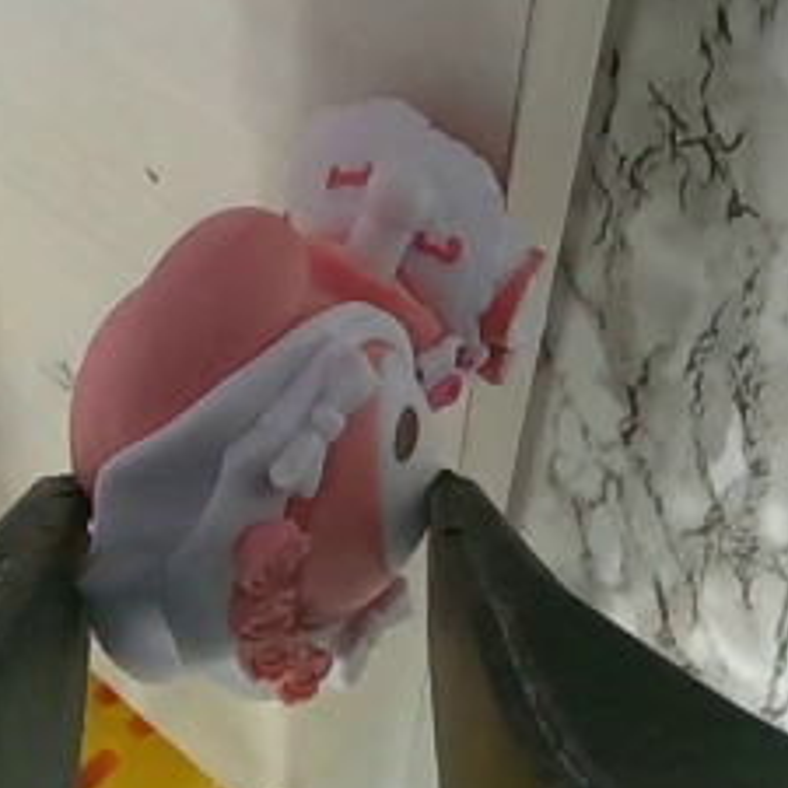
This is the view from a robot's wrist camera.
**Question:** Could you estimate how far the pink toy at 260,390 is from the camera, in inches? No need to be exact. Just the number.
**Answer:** 5

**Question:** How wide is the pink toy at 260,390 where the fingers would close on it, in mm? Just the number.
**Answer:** 37

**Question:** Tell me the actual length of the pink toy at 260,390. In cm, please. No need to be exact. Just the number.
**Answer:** 7

